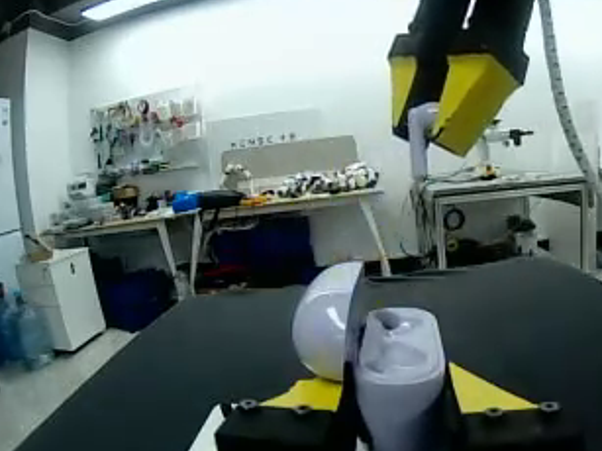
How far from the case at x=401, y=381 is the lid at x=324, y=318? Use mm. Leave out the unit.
25
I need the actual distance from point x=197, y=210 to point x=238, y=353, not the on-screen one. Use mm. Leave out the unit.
2353
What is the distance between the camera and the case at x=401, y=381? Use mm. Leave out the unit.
93
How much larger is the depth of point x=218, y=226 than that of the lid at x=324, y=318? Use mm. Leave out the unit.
2823
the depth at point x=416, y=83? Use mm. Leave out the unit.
161
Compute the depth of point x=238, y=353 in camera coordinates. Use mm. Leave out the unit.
487
